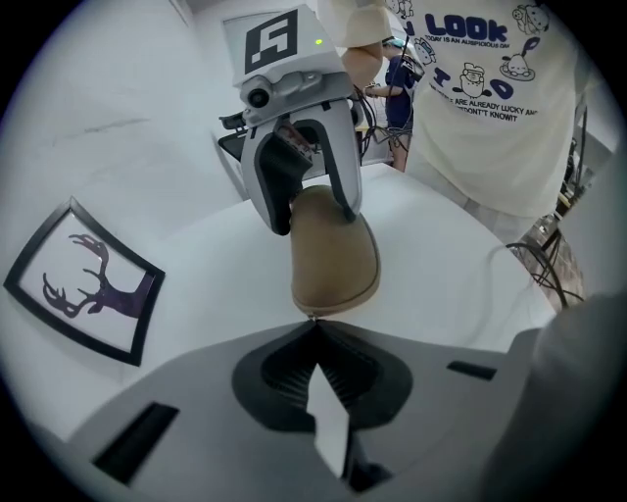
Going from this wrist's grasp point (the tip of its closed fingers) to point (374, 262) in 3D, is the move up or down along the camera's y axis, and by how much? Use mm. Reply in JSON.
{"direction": "up", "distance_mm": 45}

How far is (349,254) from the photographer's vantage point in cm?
9.4

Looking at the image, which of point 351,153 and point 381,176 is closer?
point 351,153

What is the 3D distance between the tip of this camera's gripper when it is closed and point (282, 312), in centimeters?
4.4

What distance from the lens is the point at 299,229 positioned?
11.0 centimetres

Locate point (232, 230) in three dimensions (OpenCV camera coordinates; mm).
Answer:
(-138, -33, 228)

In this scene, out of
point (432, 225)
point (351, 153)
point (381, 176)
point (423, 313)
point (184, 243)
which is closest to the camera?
point (351, 153)

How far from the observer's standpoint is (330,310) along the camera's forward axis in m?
0.096

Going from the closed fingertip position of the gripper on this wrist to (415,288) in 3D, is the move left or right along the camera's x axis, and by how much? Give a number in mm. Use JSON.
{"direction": "right", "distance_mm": 90}

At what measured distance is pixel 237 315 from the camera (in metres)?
0.133

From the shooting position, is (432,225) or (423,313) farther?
(432,225)

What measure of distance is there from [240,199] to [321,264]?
4.503ft

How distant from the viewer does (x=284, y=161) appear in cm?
13.2

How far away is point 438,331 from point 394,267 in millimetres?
75

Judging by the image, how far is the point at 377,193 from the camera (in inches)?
9.46

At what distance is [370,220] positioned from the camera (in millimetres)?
196

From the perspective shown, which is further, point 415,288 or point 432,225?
point 432,225

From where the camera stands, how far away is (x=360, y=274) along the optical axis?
93mm

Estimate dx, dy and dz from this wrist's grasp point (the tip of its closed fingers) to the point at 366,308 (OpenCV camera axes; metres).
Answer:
(0.039, -0.001, 0.013)

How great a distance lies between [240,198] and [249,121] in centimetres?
128.2

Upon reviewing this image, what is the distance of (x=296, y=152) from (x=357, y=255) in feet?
0.400

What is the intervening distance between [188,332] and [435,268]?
0.280 metres

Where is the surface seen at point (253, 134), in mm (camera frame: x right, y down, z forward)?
(-58, -109, 112)

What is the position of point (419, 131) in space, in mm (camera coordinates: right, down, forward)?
(220, -249, 220)

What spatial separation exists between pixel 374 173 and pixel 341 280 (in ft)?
1.022

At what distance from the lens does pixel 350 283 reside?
9.1 centimetres

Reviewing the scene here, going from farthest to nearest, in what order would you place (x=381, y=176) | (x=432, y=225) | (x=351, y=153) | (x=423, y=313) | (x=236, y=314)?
(x=381, y=176)
(x=432, y=225)
(x=236, y=314)
(x=423, y=313)
(x=351, y=153)
